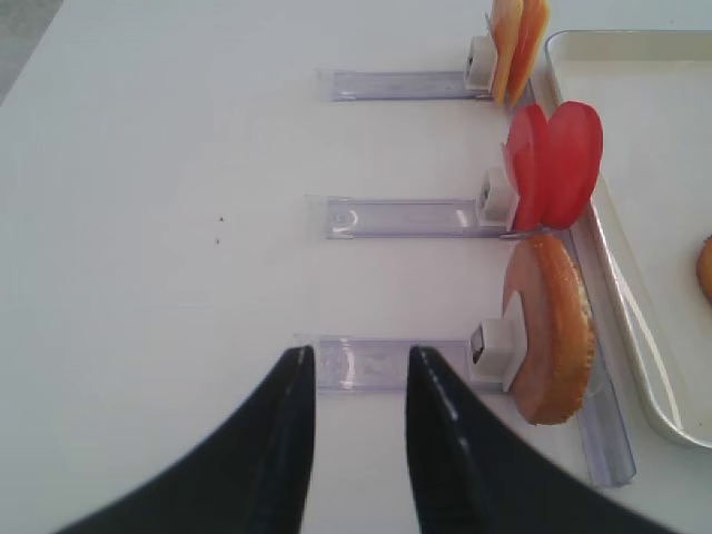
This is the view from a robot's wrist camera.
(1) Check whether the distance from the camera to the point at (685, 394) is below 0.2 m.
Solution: no
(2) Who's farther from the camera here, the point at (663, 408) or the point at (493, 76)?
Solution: The point at (493, 76), by depth.
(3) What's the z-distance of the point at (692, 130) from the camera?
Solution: It's about 0.432 m away.
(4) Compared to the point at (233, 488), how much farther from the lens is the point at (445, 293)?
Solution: That's about 0.301 m.
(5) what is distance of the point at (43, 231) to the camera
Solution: Somewhere near 0.425 m.
